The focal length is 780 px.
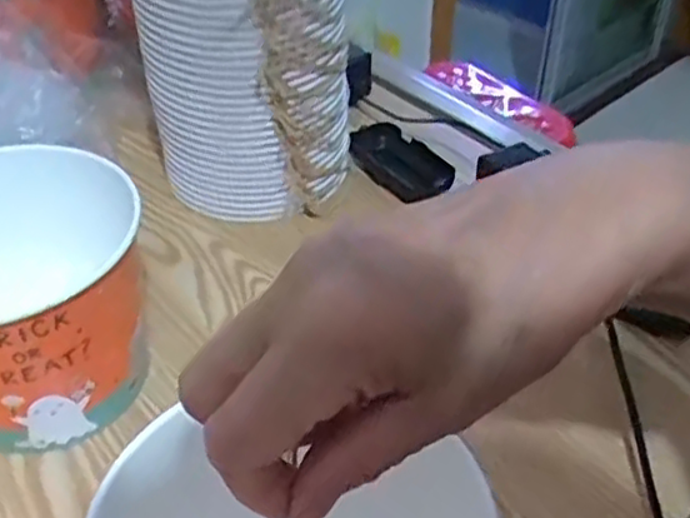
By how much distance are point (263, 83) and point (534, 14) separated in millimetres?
2308

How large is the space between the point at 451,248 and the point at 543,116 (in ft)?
3.402

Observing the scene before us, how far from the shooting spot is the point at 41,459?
0.499 metres

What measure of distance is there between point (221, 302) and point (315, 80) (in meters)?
0.188

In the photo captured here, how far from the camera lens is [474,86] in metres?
1.235

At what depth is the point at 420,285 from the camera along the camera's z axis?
0.190 metres

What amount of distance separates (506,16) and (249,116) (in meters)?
2.268

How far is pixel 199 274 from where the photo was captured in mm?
628

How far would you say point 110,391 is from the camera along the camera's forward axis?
51.3 centimetres

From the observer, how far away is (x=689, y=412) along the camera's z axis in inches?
21.56

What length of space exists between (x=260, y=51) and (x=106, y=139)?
258 mm

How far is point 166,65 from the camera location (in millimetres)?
616

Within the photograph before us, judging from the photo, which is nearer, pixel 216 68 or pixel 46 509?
pixel 46 509

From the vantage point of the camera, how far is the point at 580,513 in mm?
461

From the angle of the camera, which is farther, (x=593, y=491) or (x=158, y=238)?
(x=158, y=238)

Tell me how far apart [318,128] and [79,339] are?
283mm

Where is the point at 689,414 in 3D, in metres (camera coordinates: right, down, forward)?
(0.247, 0.112, 0.549)

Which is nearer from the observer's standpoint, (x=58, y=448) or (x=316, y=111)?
(x=58, y=448)

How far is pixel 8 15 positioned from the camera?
70.4cm

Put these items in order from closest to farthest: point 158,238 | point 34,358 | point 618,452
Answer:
1. point 34,358
2. point 618,452
3. point 158,238

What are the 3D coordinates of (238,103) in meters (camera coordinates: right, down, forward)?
(-0.083, -0.122, 0.610)

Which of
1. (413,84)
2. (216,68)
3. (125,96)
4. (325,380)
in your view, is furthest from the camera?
(413,84)

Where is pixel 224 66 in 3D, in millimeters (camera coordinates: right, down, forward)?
(-91, -145, 590)
